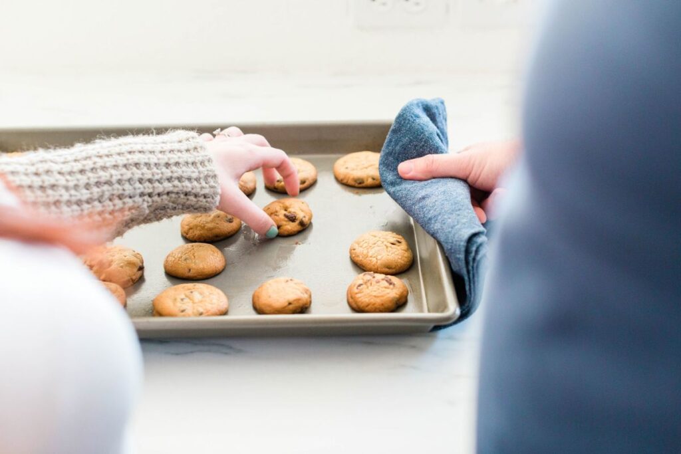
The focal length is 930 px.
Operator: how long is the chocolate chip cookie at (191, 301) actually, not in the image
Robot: 6.7 cm.
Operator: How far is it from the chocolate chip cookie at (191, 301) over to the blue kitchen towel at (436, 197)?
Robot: ~24.6 cm
